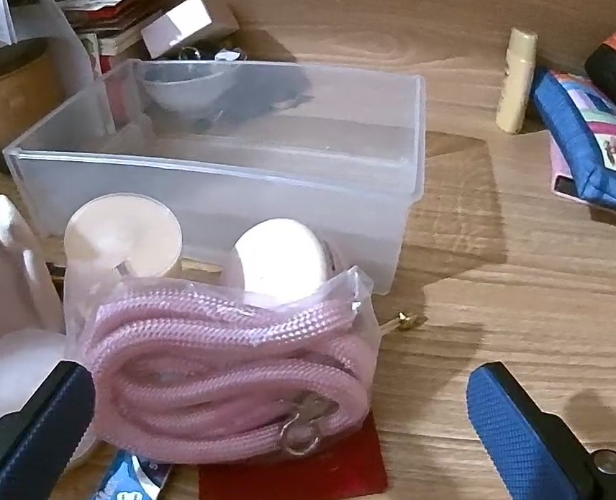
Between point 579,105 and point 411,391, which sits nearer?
point 411,391

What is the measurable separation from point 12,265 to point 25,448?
12.5cm

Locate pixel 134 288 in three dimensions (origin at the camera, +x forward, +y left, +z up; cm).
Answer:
(14.7, 6.0, -1.4)

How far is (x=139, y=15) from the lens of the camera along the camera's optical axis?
1.191ft

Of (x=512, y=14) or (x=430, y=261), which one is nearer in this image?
(x=430, y=261)

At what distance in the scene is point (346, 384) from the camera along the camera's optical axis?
164mm

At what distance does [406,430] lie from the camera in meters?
0.188

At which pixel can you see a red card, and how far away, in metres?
(293, 478), 0.169 metres

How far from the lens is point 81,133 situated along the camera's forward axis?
12.15 inches

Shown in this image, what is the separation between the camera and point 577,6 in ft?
1.092

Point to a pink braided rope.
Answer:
[214, 377]

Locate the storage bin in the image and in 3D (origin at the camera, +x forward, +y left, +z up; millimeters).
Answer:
[228, 190], at (242, 44, 33)

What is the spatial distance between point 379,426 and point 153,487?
0.103 metres

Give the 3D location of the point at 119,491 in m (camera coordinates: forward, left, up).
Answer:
(0.157, 0.078, -0.104)

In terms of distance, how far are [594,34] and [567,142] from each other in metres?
0.175

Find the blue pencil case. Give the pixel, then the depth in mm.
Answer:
(609, 154), 260 mm

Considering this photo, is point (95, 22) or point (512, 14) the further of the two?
point (512, 14)

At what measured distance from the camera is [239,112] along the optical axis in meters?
0.371

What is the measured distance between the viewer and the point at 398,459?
0.178 m

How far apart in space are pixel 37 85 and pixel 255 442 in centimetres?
33.9

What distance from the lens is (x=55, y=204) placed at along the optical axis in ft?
0.895
